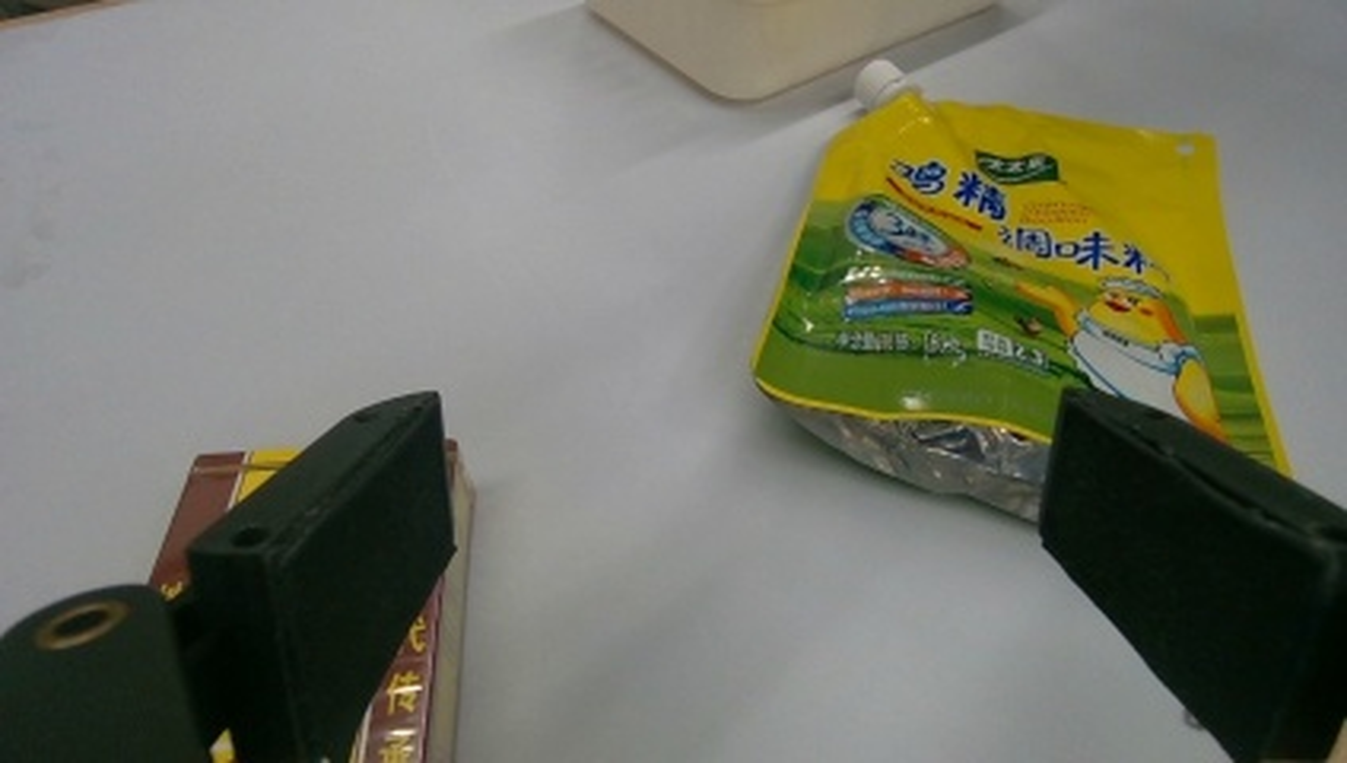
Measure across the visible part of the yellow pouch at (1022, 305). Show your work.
Real size ≈ 14.8 cm
Edges: (789, 251), (1256, 361)
Size in the image = √((1256 − 789)² + (361 − 251)²) = 480 px
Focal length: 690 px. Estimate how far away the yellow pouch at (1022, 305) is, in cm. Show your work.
Depth = focal length × real size ÷ size in the image = 690 × 14.8 ÷ 480 = 21.3 cm
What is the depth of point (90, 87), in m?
0.289
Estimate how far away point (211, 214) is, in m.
0.244
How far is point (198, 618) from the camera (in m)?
0.061
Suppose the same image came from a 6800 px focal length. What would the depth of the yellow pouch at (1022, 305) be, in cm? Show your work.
Depth = focal length × real size ÷ size in the image = 6800 × 14.8 ÷ 480 = 209.7 cm
